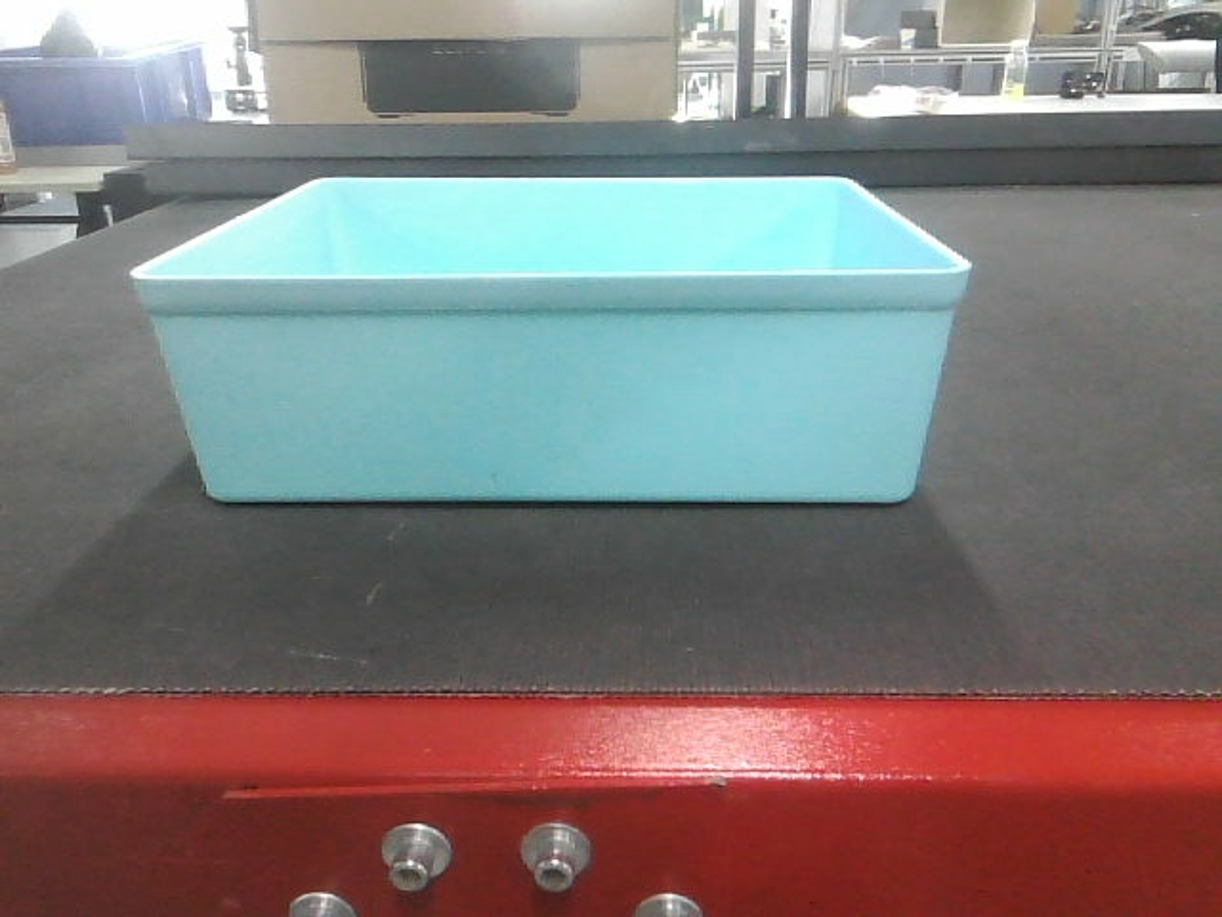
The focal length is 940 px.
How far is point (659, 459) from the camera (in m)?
0.385
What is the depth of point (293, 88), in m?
1.101
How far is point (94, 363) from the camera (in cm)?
58.8
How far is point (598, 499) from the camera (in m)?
0.393
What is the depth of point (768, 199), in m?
0.564
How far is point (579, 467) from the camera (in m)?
0.388
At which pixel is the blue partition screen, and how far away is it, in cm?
(48, 98), 175.2 cm
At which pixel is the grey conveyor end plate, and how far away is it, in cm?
(911, 153), 107.1 cm
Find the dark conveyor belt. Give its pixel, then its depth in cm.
(1062, 518), 38.2 cm
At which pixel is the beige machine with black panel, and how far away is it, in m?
(323, 60), 1.091 m
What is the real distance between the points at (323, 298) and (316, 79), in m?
0.867
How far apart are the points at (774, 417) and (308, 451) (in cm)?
19.0
